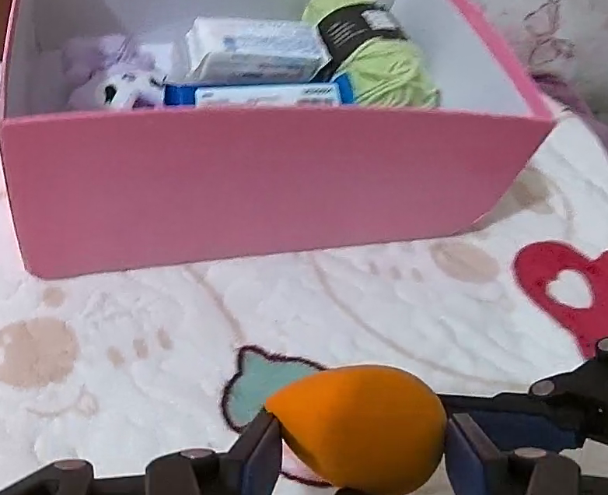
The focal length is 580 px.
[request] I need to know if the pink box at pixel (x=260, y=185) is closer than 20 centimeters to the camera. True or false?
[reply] False
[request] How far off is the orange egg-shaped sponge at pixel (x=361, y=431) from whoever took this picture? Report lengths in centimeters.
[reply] About 14.7 centimeters
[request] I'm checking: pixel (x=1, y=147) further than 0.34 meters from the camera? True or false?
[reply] False
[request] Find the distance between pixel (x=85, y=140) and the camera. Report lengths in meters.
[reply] About 0.215 meters
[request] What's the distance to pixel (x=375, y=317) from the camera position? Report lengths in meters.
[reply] About 0.319 meters
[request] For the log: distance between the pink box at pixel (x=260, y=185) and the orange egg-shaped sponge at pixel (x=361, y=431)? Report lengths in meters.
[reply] About 0.152 meters
